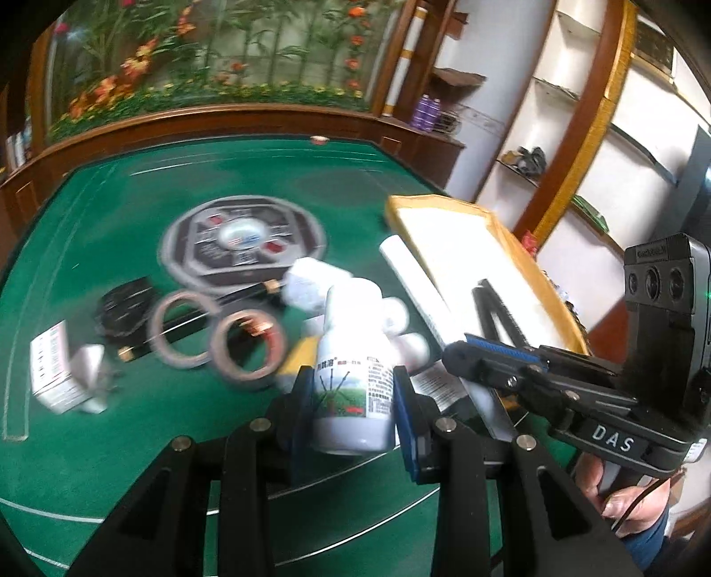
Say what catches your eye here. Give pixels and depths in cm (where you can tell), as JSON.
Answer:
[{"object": "green table", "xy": [133, 444]}, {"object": "small printed carton", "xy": [53, 368]}, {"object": "open cardboard box", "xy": [462, 239], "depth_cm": 36.5}, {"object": "round panel", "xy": [242, 242], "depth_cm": 27.8}, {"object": "white bottle", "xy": [351, 355], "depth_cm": 10.5}, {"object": "black pen", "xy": [249, 293], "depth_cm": 22.1}]

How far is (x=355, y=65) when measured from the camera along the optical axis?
3.387 feet

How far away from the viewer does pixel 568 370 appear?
12.7 centimetres

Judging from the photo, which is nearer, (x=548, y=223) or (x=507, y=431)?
(x=507, y=431)

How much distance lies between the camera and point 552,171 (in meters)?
0.916

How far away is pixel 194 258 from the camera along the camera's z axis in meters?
0.246

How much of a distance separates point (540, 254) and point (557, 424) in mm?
1430

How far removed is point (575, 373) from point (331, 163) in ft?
1.729

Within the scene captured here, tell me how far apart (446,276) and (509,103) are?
61.50 inches

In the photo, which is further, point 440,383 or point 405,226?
point 405,226

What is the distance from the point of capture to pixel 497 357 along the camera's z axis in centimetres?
11.7

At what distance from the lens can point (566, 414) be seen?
0.074 m

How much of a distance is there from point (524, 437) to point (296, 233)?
0.299 meters

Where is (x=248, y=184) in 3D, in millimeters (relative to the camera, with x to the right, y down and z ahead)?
(-161, -178, 373)

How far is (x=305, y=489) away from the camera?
0.141m

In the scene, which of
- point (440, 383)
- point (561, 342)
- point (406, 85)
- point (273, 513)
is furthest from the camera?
point (406, 85)

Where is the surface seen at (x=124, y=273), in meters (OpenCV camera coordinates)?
(-0.234, -0.028, 0.208)

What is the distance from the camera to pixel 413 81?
1186 millimetres
